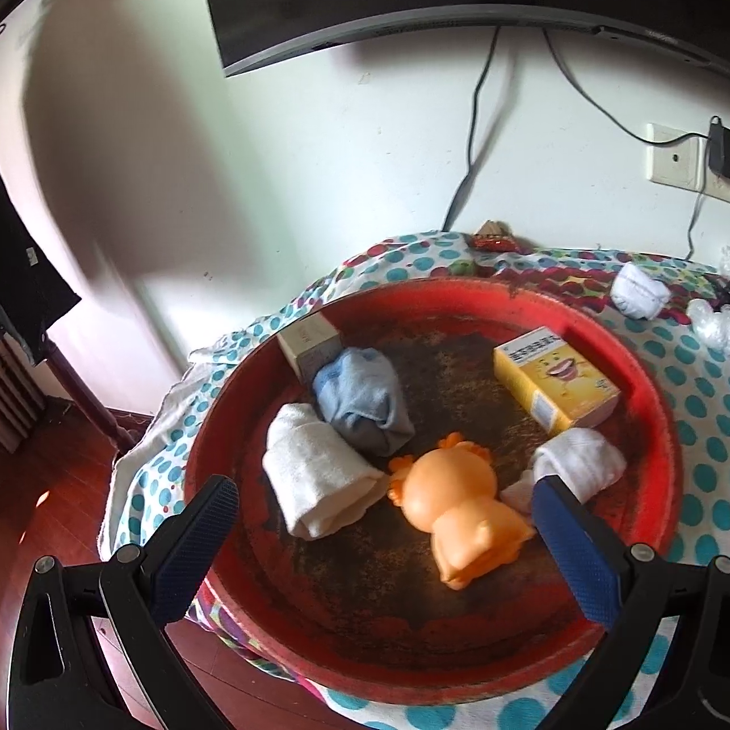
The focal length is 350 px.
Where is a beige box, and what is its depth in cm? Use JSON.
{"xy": [310, 342], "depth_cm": 26.9}
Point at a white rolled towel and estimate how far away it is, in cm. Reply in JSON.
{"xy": [313, 475], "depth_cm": 17.6}
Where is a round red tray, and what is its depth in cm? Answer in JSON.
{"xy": [665, 441], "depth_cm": 15.8}
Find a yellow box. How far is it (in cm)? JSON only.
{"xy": [554, 378], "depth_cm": 21.8}
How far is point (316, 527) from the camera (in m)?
0.177
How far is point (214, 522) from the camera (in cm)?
8.6
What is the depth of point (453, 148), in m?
0.372
